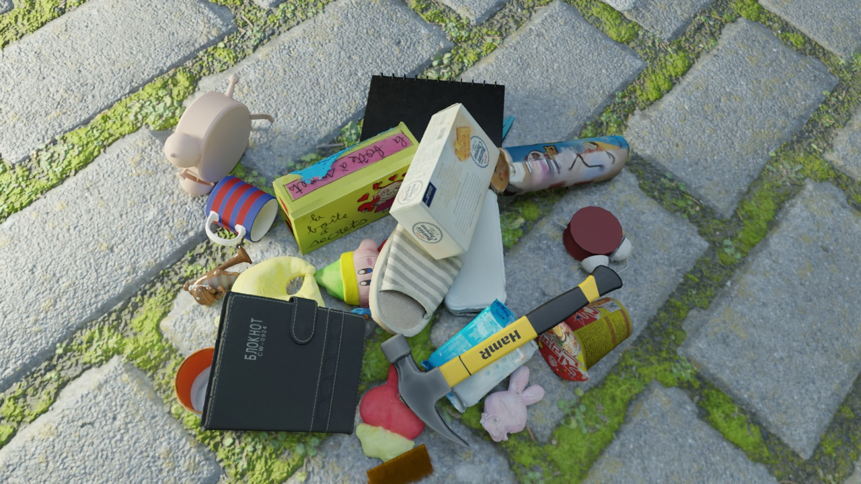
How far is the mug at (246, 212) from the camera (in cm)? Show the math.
Edges: (205, 208), (278, 208)
Real size ≈ 10.6 cm
Size in the image = 278 - 205 = 73 px
Focal length ≈ 620 px
Distance = focal length · real size / size in the image = 620 · 10.6 / 73 = 90.0 cm
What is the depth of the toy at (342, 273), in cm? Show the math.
Edges: (367, 238), (368, 316)
Real size ≈ 11.3 cm
Size in the image = √((368 - 367)² + (316 - 238)²) = 78 px
Distance = focal length · real size / size in the image = 620 · 11.3 / 78 = 89.8 cm
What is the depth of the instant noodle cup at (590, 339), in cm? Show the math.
Edges: (549, 366), (629, 315)
Real size ≈ 13.6 cm
Size in the image = √((629 - 549)² + (366 - 315)²) = 95 px
Distance = focal length · real size / size in the image = 620 · 13.6 / 95 = 88.8 cm
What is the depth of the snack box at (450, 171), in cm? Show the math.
Edges: (475, 121), (421, 246)
Real size ≈ 19.1 cm
Size in the image = √((475 - 421)² + (246 - 121)²) = 136 px
Distance = focal length · real size / size in the image = 620 · 19.1 / 136 = 87.1 cm
